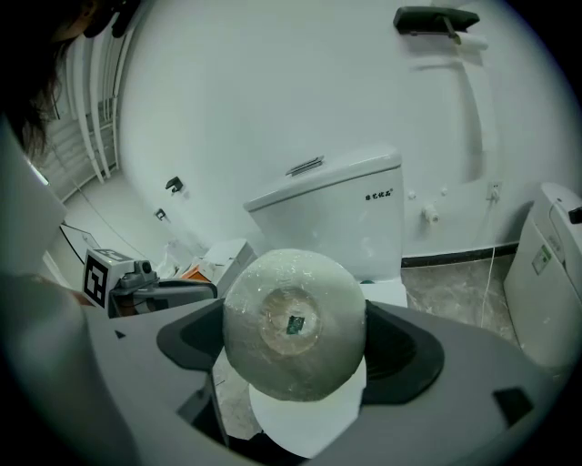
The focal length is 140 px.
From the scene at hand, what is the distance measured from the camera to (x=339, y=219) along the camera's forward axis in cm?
27.2

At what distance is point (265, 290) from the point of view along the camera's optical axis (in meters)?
0.073

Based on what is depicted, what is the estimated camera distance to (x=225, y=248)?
0.746 metres

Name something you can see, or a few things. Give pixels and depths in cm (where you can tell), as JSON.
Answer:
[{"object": "tank", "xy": [336, 214], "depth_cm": 26.6}, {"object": "black wall holder", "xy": [435, 18]}]

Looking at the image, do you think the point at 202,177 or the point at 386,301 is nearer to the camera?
the point at 386,301

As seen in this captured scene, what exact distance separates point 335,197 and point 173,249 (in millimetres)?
1607

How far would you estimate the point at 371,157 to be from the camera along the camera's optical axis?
0.187 m

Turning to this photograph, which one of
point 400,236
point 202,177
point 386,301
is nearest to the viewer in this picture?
point 400,236

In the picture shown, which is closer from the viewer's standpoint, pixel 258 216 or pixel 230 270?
pixel 258 216

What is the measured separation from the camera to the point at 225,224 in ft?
3.612

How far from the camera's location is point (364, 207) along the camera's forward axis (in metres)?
0.236

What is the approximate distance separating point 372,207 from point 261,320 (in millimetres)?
252

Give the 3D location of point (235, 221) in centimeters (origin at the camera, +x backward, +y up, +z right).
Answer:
(-102.3, 9.4, -43.1)

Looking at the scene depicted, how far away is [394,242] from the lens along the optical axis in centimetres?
26.1

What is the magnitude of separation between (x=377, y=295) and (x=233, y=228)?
1.094m

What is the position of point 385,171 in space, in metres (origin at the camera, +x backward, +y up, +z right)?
(-0.184, 0.100, 0.150)

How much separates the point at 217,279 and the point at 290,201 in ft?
1.656

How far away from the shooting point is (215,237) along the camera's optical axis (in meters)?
1.341
